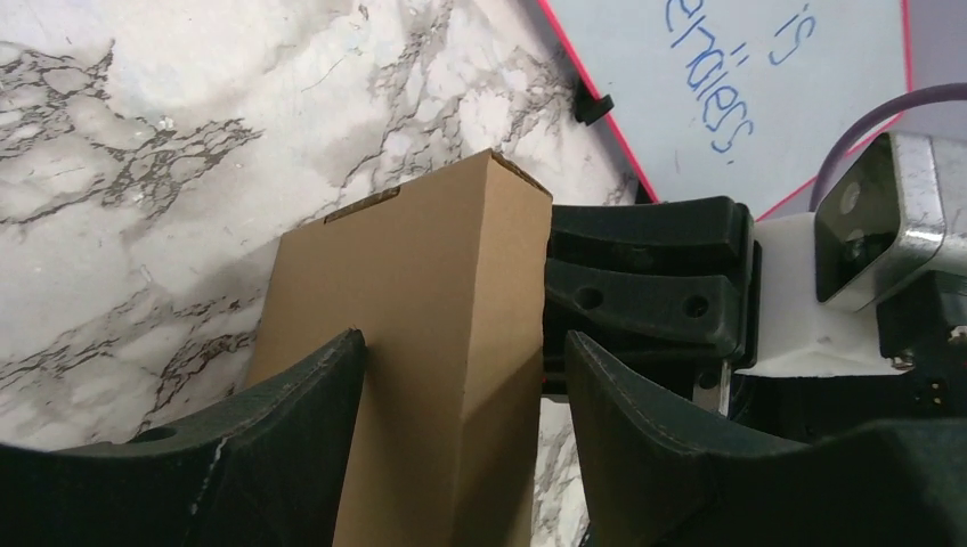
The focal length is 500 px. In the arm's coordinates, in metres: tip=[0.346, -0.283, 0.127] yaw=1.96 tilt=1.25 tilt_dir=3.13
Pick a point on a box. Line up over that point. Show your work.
Box: at (414, 268)
Going straight down, the gripper lands at: (276, 351)
Offset right in the image: about -0.013 m (as if seen from straight overhead; perspective puts the point's pixel right of the landing spot)
Offset up in the image: about 0.021 m
Image right, in the arm's axes = (cos(yaw), sin(yaw)) = (cos(1.96), sin(1.96)) = (-0.379, 0.925)
Image up, in the arm's axes = (-sin(yaw), cos(yaw)) = (-0.925, -0.379)
Move = offset right * image right + offset up * image up = -0.013 * (-0.379, 0.925) + 0.021 * (-0.925, -0.379) = (-0.014, -0.020) m
Goal = tip + move = (0.346, -0.283) + (-0.014, -0.020) = (0.332, -0.303) m
Distance to move = sqrt((-0.014)^2 + (-0.020)^2) = 0.024 m
Lined up before moving (within 0.02 m)? 0.024 >= 0.02, so no
